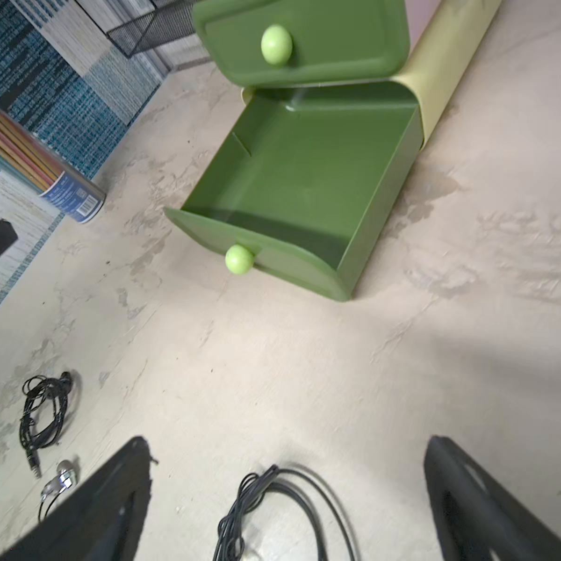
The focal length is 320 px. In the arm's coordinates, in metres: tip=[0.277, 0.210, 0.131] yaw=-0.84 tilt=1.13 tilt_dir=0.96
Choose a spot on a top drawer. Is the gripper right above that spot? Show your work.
Top drawer: pixel (270, 41)
Spot straight below the gripper: (381, 485)
Gap right in the picture: about -0.012 m
Gap up in the picture: about 0.262 m
Picture right, in the arm's axes = (cos(yaw), sin(yaw)) = (cos(-0.84), sin(-0.84)) = (0.667, -0.745)
Picture up, in the arm's axes = (-sin(yaw), cos(yaw)) = (0.745, 0.667)
Move = gap right * picture right + gap up * picture up = -0.012 * (0.667, -0.745) + 0.262 * (0.745, 0.667) = (0.187, 0.184) m
Target = tip + move = (0.277, 0.210) + (0.187, 0.184) = (0.464, 0.394) m
Length of the move = sqrt(0.187^2 + 0.184^2) = 0.262 m
Lined up (within 0.02 m)? 0.262 >= 0.02, so no
